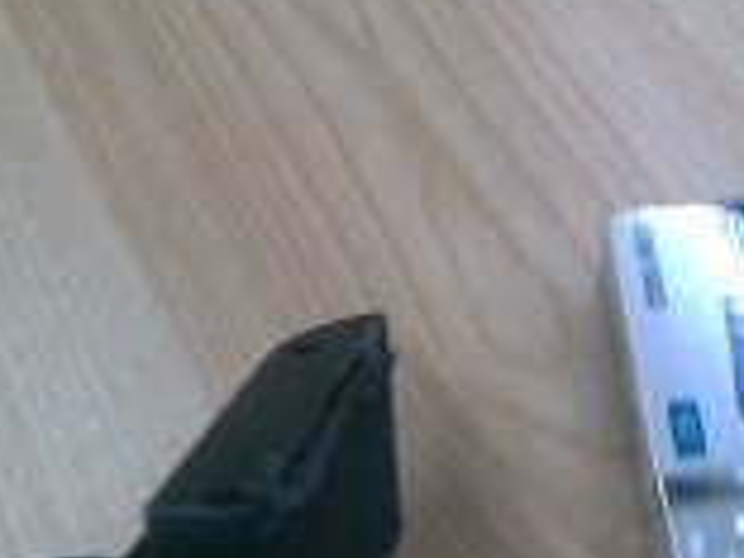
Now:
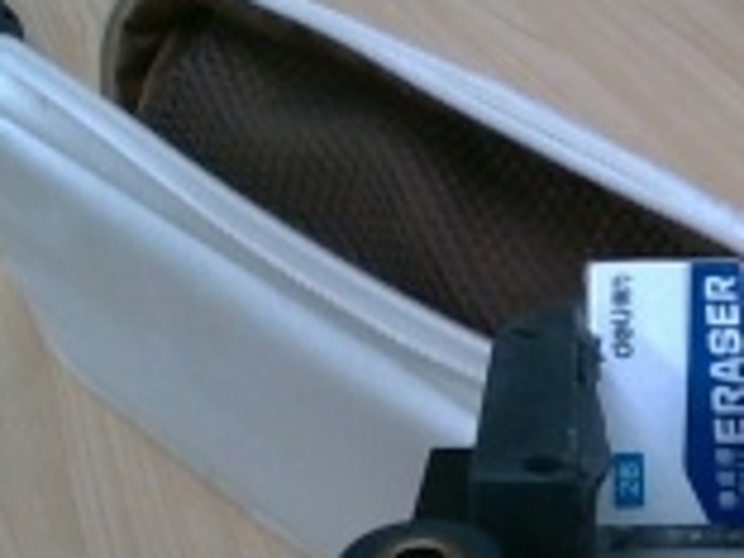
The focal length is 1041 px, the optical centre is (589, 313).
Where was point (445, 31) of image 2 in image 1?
out of view
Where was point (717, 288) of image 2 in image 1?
moved
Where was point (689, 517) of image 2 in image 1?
moved
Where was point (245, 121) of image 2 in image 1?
out of view
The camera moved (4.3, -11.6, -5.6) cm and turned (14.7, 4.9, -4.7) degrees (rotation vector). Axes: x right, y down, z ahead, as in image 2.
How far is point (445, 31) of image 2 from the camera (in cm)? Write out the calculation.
Match in image 1: out of view, so can't triangulate
Depth ≈ 43.2 cm
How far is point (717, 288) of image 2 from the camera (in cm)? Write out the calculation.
Match in image 1: it moved, so can't triangulate
Depth ≈ 9.5 cm
